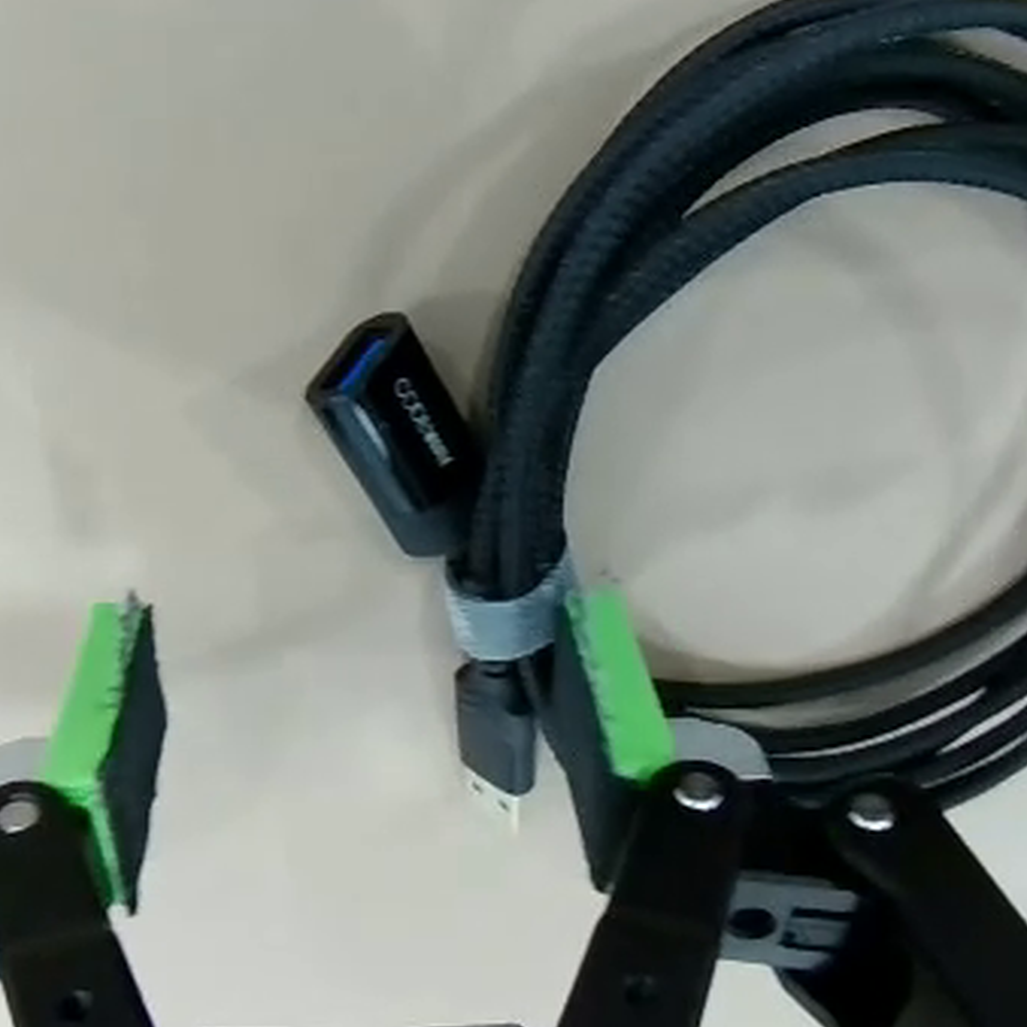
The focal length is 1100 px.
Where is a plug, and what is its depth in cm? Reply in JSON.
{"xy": [392, 428], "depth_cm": 14.0}
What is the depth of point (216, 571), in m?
0.168
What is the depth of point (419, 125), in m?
0.140
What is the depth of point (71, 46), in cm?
13.5
